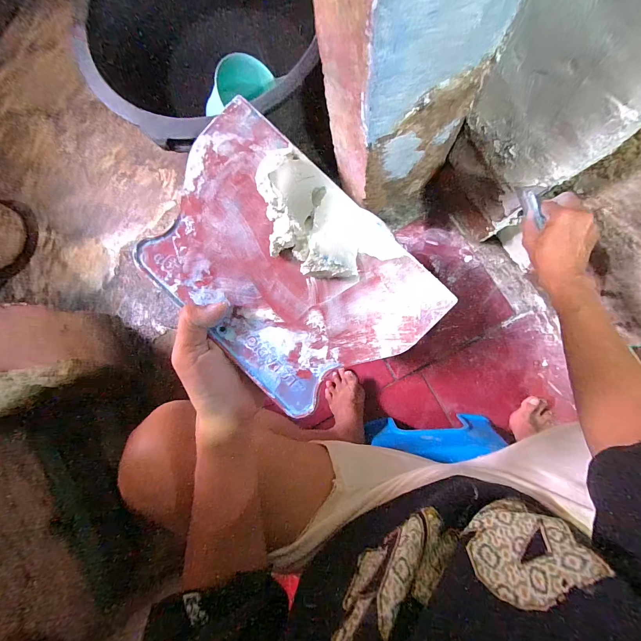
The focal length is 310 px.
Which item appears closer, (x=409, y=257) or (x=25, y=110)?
(x=409, y=257)

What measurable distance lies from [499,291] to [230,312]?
636mm

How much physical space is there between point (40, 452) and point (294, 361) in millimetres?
725

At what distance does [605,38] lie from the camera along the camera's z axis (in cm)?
26.7

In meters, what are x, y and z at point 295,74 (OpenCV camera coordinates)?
(-0.045, -0.434, 0.547)

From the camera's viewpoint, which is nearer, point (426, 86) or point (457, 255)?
point (426, 86)

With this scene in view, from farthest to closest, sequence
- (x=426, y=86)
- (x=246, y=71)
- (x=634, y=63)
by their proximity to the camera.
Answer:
(x=246, y=71) > (x=426, y=86) > (x=634, y=63)

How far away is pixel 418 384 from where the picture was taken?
0.695 meters

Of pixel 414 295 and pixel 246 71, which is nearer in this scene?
pixel 414 295

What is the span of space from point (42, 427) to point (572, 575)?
2.733ft

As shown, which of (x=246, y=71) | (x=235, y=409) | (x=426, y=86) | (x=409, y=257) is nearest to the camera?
(x=409, y=257)

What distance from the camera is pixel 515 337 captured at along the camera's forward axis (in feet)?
2.214

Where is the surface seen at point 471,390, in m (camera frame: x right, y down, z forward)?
(0.333, 0.154, 0.683)

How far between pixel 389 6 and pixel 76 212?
2.998 ft

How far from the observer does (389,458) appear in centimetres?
46.1

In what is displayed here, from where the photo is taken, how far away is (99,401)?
72.2 centimetres

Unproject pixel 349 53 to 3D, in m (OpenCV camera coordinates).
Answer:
(0.032, -0.293, 0.341)

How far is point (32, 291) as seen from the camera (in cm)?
81.2

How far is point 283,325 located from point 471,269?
1.903 feet

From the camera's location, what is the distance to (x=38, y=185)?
85.6cm

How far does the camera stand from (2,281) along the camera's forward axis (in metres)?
0.853

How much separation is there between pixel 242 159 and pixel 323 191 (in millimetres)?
64

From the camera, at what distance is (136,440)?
0.317 metres
